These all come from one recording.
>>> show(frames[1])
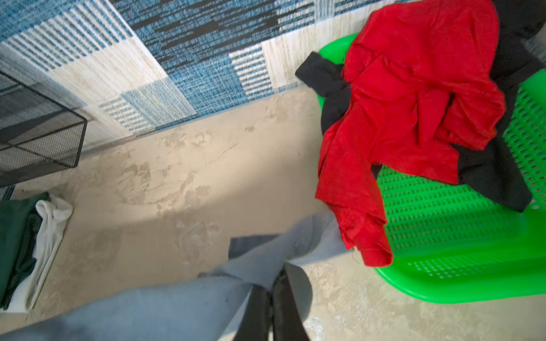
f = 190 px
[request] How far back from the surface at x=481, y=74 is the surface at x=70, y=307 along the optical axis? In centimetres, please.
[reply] 12.0
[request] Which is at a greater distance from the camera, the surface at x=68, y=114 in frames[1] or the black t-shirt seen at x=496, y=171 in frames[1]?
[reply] surface at x=68, y=114 in frames[1]
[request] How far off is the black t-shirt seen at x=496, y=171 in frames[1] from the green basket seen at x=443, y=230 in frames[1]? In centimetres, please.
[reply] 10.4
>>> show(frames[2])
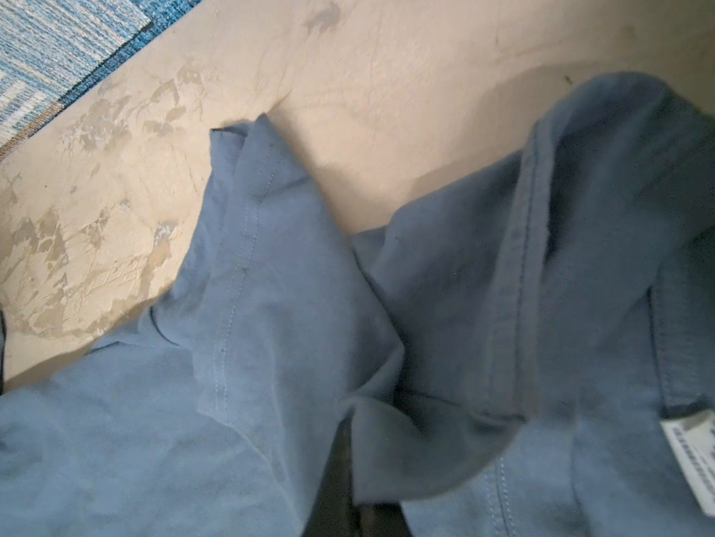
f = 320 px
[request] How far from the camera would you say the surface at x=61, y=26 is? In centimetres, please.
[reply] 24.6
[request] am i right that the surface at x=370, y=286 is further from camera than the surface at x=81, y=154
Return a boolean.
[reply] False
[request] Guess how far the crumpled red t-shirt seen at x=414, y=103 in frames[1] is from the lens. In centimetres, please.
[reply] 31.6
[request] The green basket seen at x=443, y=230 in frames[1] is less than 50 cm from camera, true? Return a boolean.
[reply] True
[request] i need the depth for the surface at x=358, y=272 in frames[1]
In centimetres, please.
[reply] 28.4
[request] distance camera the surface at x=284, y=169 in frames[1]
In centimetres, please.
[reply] 37.7
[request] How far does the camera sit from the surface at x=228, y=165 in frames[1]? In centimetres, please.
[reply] 41.2
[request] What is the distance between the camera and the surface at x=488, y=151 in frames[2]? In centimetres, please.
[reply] 14.2
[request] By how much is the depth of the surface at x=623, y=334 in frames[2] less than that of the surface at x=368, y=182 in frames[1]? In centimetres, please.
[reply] 11.1
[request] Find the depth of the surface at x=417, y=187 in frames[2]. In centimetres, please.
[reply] 15.2
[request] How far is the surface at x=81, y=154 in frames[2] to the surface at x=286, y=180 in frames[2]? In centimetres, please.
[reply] 21.3
